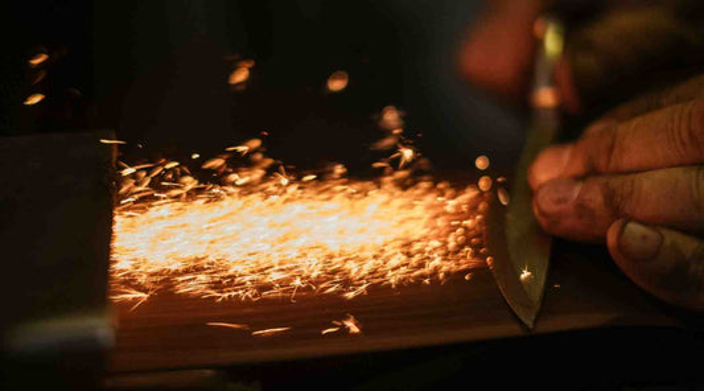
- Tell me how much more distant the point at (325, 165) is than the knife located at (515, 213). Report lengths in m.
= 0.10
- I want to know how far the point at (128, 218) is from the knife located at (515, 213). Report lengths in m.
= 0.22
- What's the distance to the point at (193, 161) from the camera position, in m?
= 0.62
